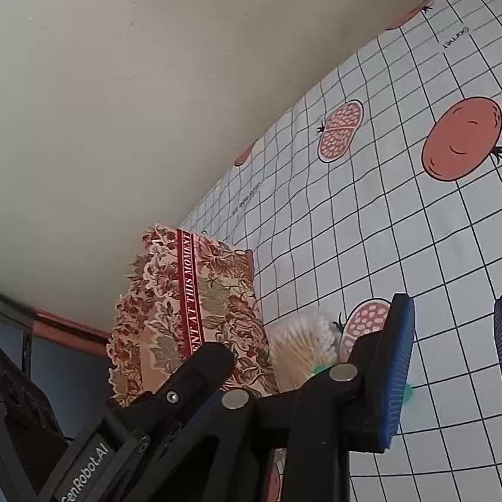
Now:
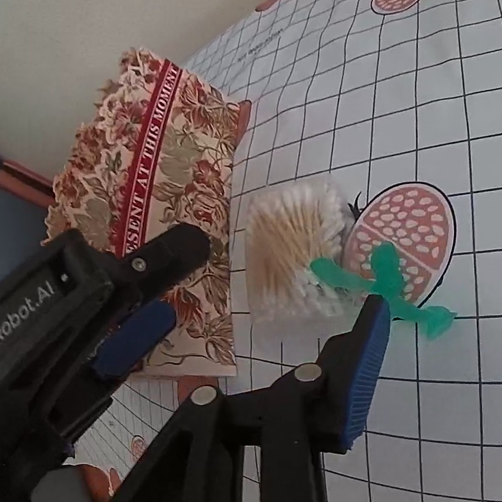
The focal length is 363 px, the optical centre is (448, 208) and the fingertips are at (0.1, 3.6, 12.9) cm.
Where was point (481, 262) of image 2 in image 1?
[423, 346]
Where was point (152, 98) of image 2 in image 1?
[179, 259]
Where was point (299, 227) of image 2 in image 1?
[303, 347]
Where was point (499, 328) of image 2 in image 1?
[443, 389]
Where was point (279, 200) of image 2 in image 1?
[286, 330]
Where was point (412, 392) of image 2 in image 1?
[401, 442]
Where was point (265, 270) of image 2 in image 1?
[288, 378]
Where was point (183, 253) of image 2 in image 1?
[210, 375]
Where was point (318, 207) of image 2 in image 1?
[313, 331]
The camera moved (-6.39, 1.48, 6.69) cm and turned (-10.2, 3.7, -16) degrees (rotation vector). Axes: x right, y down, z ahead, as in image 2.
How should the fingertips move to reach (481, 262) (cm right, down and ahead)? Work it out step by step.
Match in image 1: (423, 346)
Lens distortion: small
Corrected for the turn = (423, 346) rotated by (10.2, -3.7, 16) degrees = (374, 263)
Parallax in x = 374 − 481 = -107 px
Pixels from centre = 374 − 448 = -74 px
Depth = (focal length × move right − pixels from centre × move ahead) / parallax = (363 × (-6.39) − (-74) × 6.69) / (-107) = (-2319.57 − (-495.06)) / (-107) = -1824.51 / (-107) = 17.1 cm
Right of the camera = (x − centre x) × depth / focal length = (481 − 448) × 17.1 / 363 = 1.6 cm
Down from the camera = (y − centre y) × depth / focal length = (262 − 208) × 17.1 / 363 = 2.5 cm
Offset = (right, down, depth) − fingertips = (1.6, 2.5, 17.1) − (0.1, 3.6, 12.9) = (1.5, -1.1, 4.2) cm
Is that point where the fingertips would close? no
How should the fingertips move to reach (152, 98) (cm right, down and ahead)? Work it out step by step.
Match in image 1: (179, 259)
Lens distortion: too large to triangulate
Depth ≈ 18.2 cm
Right of the camera ≈ -20.7 cm
Down from the camera ≈ -7.7 cm
Offset = (right, down, depth) − fingertips = (-20.7, -7.7, 18.2) − (0.1, 3.6, 12.9) = (-20.8, -11.3, 5.3) cm
Is that point where the fingertips would close? no
